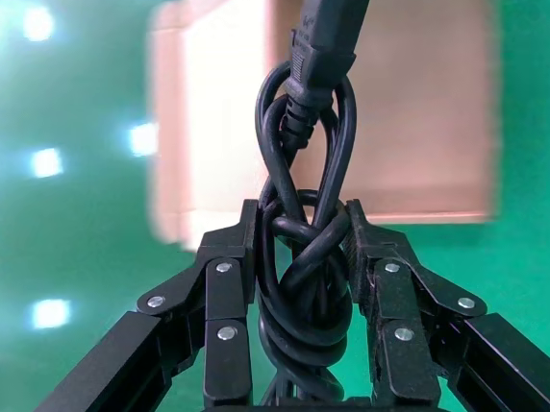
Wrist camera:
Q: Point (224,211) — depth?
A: about 0.461 m
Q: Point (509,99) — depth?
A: about 0.332 m
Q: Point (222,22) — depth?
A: about 0.437 m
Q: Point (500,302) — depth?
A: about 0.339 m
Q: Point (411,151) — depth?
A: about 0.370 m
